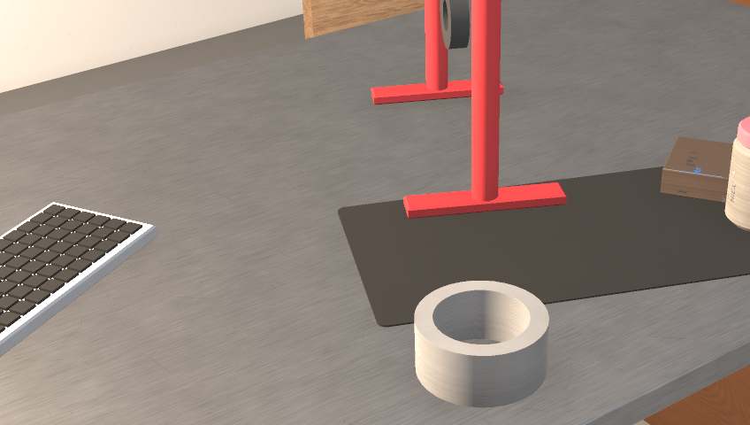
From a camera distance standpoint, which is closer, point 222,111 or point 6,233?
point 6,233

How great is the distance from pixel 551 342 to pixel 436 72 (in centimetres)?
51.9

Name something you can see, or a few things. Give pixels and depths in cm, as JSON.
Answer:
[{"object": "box", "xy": [698, 169], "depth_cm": 112.8}]

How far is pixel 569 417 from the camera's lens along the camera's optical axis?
0.843 meters

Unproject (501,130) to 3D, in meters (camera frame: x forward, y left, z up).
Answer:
(1.297, -0.145, 0.094)

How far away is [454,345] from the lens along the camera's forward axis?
84.7 cm

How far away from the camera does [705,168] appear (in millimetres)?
1129

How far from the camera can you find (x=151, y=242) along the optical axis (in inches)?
43.33

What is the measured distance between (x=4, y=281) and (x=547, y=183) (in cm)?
53.2

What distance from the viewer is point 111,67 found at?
152.98 inches

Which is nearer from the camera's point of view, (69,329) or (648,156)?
(69,329)

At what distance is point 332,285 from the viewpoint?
40.09 inches

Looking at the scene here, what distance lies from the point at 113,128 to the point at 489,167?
491 millimetres

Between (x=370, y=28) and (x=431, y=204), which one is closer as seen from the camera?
(x=431, y=204)

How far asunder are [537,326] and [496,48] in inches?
11.81

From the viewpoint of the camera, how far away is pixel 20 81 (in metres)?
3.748

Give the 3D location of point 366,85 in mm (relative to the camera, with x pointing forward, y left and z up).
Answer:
(1433, 11, 161)

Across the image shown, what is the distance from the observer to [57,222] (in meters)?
1.107
